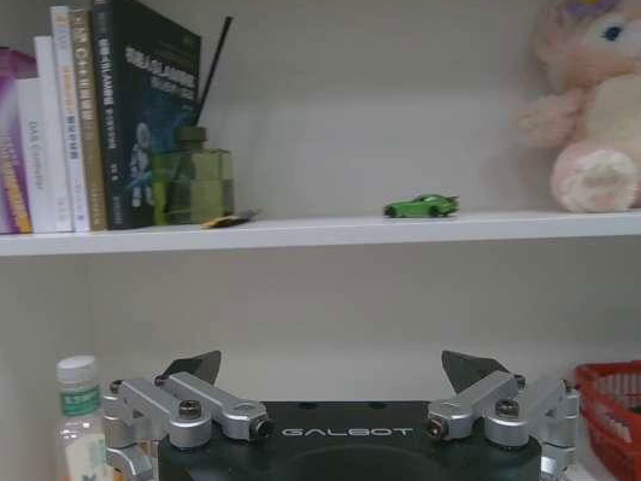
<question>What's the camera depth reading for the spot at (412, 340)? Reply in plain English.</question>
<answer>Measured from the camera, the spot at (412, 340) is 0.698 m away.</answer>
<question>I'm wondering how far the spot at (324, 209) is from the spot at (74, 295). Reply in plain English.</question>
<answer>The vector from the spot at (74, 295) to the spot at (324, 209) has a length of 0.384 m.</answer>
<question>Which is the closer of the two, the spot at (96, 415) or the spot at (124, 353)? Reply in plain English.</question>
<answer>Comparing how far the spot at (96, 415) and the spot at (124, 353) are from the camera, the nearer is the spot at (96, 415).</answer>
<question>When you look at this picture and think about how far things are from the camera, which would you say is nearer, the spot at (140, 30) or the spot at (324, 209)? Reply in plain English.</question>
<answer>Looking at the spot at (140, 30) and the spot at (324, 209), the camera sits closer to the spot at (140, 30).</answer>
